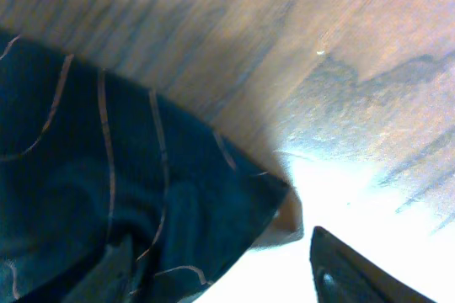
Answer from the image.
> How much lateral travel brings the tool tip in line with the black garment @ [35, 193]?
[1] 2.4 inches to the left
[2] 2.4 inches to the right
[1] 2.4 inches to the left
